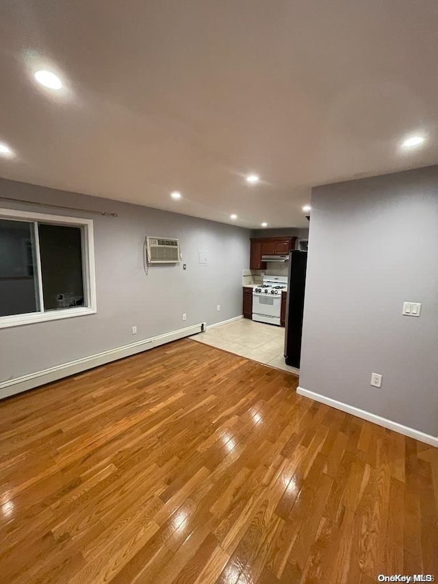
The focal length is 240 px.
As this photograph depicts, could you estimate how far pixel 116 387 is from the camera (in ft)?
9.50

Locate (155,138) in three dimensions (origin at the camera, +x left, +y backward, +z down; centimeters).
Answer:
(42, -159, -101)

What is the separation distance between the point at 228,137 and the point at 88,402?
2.81 metres

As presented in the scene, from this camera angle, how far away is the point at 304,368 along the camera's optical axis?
276 centimetres

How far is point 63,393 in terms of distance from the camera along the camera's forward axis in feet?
9.02

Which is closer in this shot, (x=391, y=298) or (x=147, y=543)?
(x=147, y=543)

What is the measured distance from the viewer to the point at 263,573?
1198 millimetres

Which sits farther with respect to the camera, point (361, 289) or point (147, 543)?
point (361, 289)

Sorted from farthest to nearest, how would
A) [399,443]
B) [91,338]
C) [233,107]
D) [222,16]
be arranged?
[91,338] → [399,443] → [233,107] → [222,16]

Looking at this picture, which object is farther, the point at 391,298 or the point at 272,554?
the point at 391,298

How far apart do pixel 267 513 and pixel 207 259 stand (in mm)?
4045

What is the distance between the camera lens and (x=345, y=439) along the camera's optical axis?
6.98 ft

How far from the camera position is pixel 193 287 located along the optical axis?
4.74 m

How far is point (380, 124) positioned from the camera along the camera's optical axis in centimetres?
136

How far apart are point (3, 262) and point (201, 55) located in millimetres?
2936

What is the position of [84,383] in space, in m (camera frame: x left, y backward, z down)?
(1.65, -2.98, 1.12)

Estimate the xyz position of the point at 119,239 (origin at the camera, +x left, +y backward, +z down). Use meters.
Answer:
(1.42, -3.46, -0.74)

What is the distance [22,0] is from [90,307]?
3012mm

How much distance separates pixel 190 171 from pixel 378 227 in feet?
5.81

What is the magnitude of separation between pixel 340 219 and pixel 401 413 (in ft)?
6.21

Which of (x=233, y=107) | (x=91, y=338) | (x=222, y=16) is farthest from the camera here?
(x=91, y=338)

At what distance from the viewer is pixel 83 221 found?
3070mm

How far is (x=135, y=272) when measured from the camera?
3.72 m
